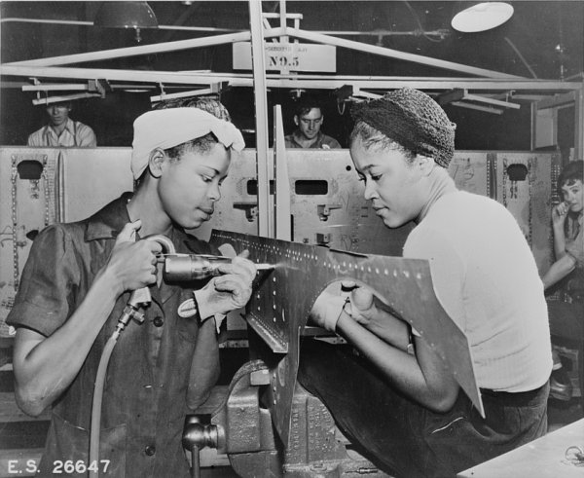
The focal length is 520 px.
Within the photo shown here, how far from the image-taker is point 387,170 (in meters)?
1.02

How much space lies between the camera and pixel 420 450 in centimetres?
98

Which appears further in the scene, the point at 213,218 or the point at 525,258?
the point at 213,218

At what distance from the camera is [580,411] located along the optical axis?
1.24 m

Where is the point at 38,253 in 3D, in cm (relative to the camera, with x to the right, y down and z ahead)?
(-54, 3, 110)

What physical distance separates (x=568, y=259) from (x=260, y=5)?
0.95 meters

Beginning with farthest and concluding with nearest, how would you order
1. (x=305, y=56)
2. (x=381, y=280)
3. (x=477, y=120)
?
(x=305, y=56) → (x=477, y=120) → (x=381, y=280)

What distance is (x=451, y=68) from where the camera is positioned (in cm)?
137

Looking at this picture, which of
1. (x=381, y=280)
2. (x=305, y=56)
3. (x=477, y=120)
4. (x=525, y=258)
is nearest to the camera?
(x=381, y=280)

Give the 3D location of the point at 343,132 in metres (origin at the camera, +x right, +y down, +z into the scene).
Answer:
(0.14, -0.30, 1.46)

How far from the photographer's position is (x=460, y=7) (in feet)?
4.38

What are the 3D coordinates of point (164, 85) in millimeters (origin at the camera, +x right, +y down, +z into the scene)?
(-389, -468, 1584)

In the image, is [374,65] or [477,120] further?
[374,65]

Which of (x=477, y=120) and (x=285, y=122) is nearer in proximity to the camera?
(x=477, y=120)

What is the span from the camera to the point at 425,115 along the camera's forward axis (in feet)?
3.33

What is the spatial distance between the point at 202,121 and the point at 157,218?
0.24 meters

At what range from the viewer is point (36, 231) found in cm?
137

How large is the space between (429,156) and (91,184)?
883mm

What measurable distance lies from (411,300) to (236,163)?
756 mm

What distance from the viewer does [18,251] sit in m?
1.35

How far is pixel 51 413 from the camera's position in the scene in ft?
3.86

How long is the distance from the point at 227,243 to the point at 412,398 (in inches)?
25.8

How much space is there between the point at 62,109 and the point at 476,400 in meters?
1.44
